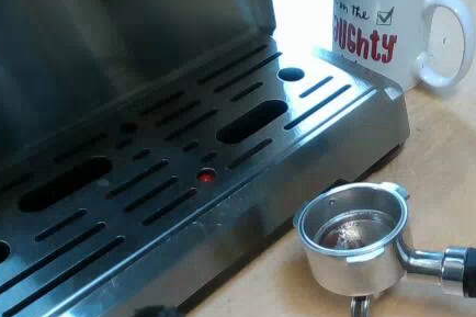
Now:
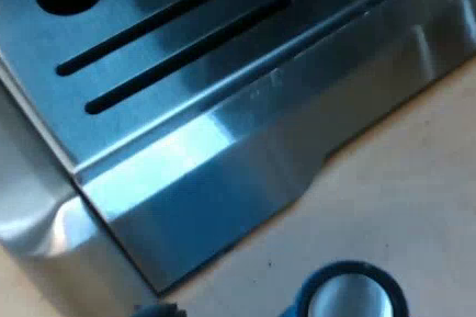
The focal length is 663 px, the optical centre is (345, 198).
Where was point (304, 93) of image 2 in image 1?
[133, 288]
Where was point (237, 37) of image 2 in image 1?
[91, 264]
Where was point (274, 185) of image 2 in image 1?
out of view
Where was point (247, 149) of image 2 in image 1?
out of view
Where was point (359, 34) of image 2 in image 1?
[165, 251]
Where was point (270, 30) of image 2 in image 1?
[111, 257]
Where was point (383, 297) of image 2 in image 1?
out of view
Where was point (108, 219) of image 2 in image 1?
out of view
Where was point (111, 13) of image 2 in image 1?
[15, 262]
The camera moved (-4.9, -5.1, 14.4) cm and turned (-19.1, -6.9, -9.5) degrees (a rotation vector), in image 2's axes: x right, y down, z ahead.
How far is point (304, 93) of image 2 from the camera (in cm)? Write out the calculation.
In image 1: (133, 288)
Lens distortion: small
Without the rotation = (133, 288) rotated by (19.1, 6.9, 9.5) degrees = (222, 36)
Parallax in x = 222 - 304 = -82 px
Pixels from centre = 222 - 345 = -123 px
Depth = (focal length * move right - pixels from centre * move ahead) / parallax = (663 * (-4.9) - (-123) * 14.4) / (-82) = (-3248.7 - (-1771.2)) / (-82) = -1477.5 / (-82) = 18.0 cm
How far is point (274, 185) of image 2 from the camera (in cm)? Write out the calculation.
In image 1: out of view, so can't triangulate
Estimated depth: about 19.9 cm
